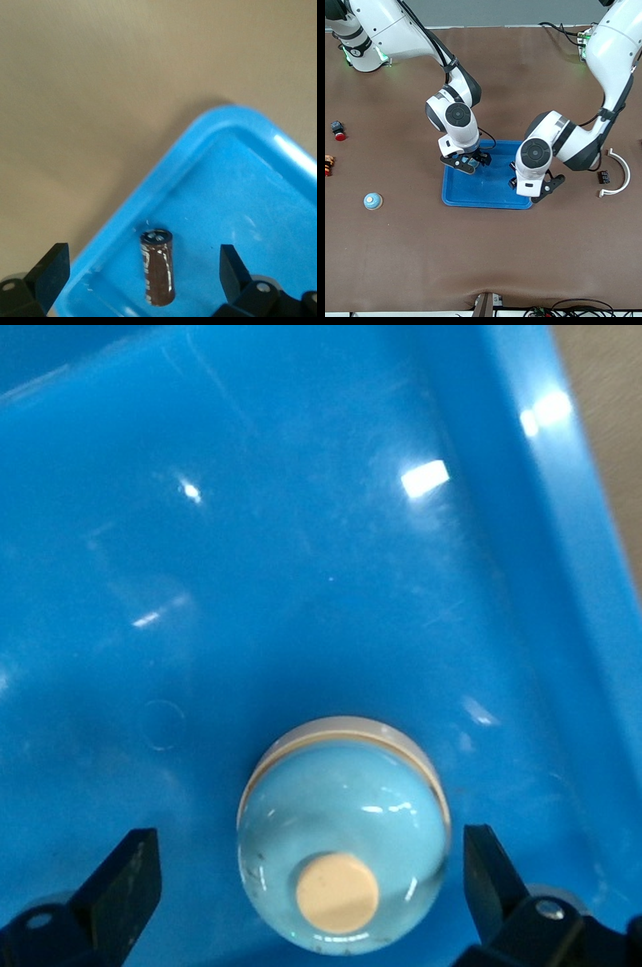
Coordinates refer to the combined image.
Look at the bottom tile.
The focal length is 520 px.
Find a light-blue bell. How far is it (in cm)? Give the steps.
Location: (344, 848)
Opposite edges: (237, 835), (449, 835)
Size in pixels = 449 - 237 = 212 px
Actual size ≈ 5.9 cm
Distance from the camera = focal length × actual size / size in pixels = 520 × 5.9 / 212 = 14.5 cm
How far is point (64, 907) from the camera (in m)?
0.109
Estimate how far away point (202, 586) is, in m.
0.161
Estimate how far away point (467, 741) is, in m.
0.163
